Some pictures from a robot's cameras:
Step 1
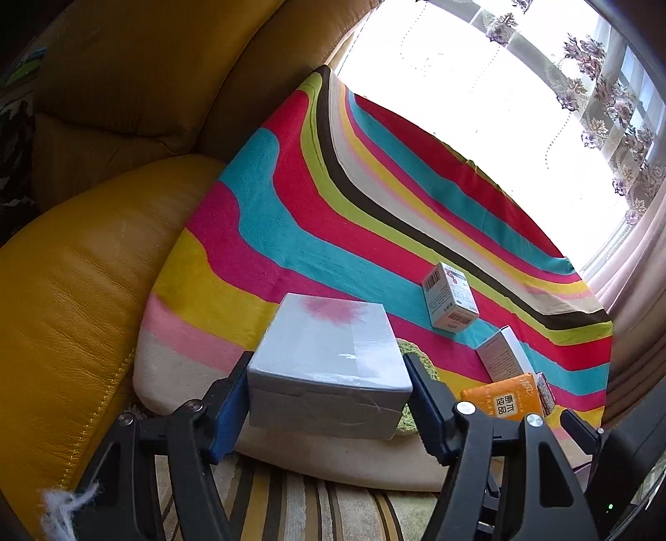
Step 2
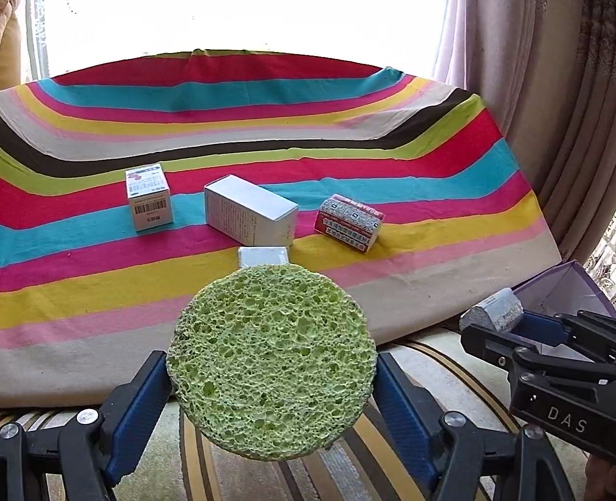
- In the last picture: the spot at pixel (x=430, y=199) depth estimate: 39.8 centimetres
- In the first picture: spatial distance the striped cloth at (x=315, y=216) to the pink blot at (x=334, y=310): 17.8 centimetres
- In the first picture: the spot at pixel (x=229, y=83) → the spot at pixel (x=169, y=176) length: 13.8 centimetres
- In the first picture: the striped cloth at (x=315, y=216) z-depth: 28.2 centimetres
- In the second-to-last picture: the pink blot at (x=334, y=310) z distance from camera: 13.0 centimetres
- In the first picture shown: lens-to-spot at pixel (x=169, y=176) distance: 20.8 centimetres
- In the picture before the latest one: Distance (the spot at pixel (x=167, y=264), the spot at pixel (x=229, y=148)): 20.1 centimetres
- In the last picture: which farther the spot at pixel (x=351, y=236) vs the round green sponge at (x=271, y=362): The spot at pixel (x=351, y=236)
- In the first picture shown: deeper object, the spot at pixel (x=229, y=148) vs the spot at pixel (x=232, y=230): The spot at pixel (x=229, y=148)
